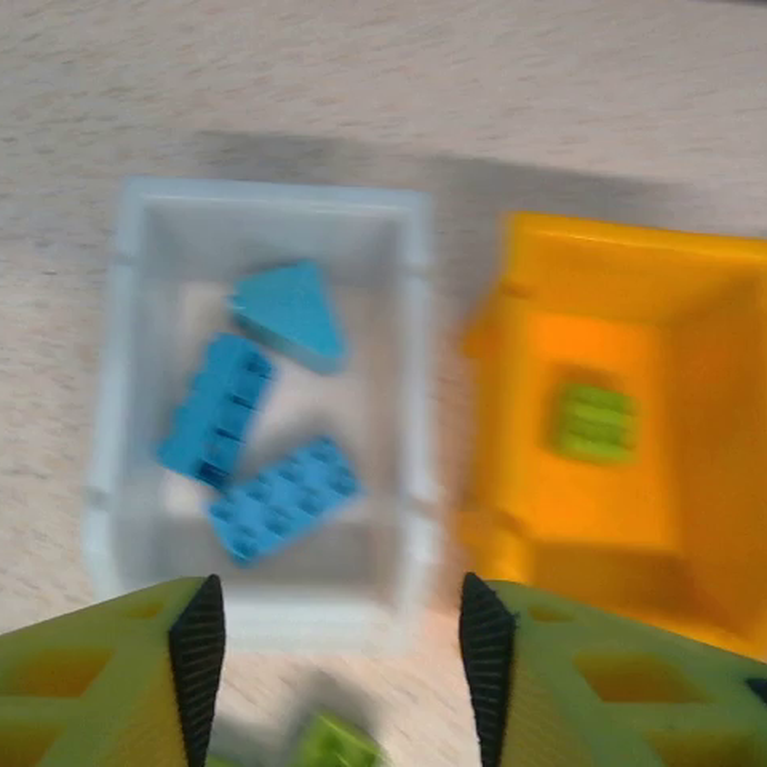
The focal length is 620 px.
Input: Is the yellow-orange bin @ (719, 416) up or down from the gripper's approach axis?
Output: down
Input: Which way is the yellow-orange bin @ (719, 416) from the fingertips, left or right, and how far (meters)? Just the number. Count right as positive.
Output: +0.165
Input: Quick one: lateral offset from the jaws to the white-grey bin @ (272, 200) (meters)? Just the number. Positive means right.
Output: -0.029
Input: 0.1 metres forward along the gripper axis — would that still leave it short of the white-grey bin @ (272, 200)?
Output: yes
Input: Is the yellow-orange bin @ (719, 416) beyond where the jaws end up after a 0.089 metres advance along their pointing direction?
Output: yes
